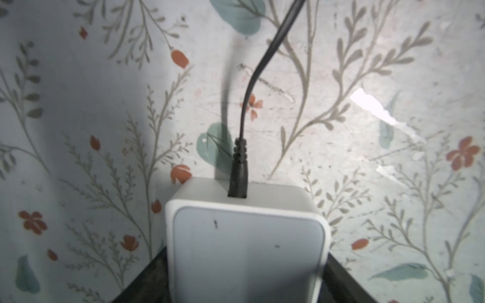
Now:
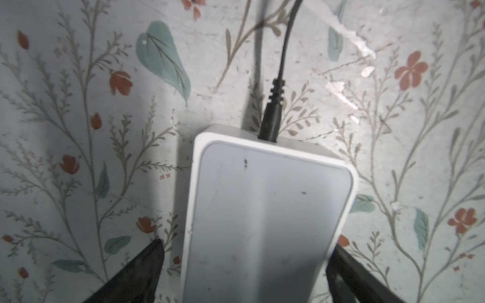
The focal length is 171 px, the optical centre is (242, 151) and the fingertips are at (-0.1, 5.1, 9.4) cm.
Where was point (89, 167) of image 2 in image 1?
[147, 245]
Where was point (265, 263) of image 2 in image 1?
out of view
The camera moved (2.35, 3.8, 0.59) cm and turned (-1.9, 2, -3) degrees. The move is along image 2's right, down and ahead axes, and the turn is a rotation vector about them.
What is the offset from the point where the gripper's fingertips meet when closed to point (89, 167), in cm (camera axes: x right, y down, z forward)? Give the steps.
Match in image 1: (147, 245)
Lens distortion: small
Corrected for the turn = (147, 245) rotated by (1.9, -2, 3) degrees = (136, 234)
Parallax in y = 234 - 167 = 67 px
Pixels from centre = 234 - 151 = 83 px
Depth = (focal length * move down - pixels from centre * move ahead) / parallax = (171 * 3.8 - 83 * 0.59) / 67 = (649.8 - 48.97) / 67 = 600.83 / 67 = 9.0 cm
Right of the camera = (x - centre x) * depth / focal length = (89 - 242) * 9.0 / 171 = -8.1 cm
Down from the camera = (y - centre y) * depth / focal length = (167 - 151) * 9.0 / 171 = 0.8 cm
Offset = (right, down, depth) - fingertips = (-8.1, 0.8, 9.0) - (-0.1, 5.1, 9.4) = (-8.0, -4.3, -0.4) cm
If I closed now, would that point be between the fingertips? no
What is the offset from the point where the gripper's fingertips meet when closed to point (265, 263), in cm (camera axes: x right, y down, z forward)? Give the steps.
Match in image 1: out of view, so can't triangulate
Depth: about 8.4 cm
Right of the camera: about 1.2 cm
Down from the camera: about 5.2 cm
Offset = (right, down, depth) - fingertips = (1.2, 5.2, 8.4) - (-0.1, 5.1, 9.4) = (1.3, 0.1, -1.0) cm
If I closed now, would that point be between the fingertips? yes
